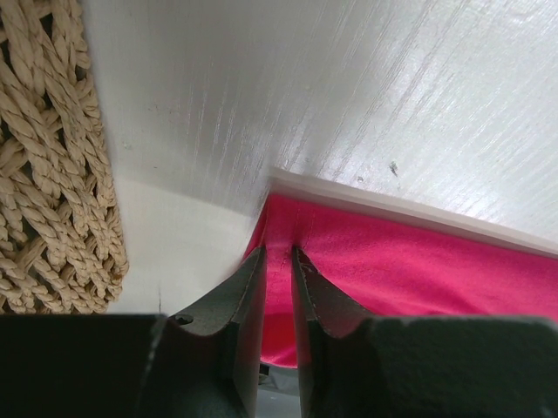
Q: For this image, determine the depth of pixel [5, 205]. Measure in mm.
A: It's roughly 87 millimetres from the lens.
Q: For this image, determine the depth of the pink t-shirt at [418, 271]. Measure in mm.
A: It's roughly 162 millimetres from the lens.
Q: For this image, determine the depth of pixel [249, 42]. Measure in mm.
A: It's roughly 96 millimetres from the lens.
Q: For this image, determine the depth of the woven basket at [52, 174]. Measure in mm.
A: It's roughly 102 millimetres from the lens.
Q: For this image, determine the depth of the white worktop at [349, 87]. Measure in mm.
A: It's roughly 102 millimetres from the lens.
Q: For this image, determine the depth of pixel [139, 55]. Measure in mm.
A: It's roughly 103 millimetres from the lens.
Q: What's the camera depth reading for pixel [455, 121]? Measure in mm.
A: I'd estimate 107 millimetres.
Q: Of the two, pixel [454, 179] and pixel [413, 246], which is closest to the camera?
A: pixel [454, 179]
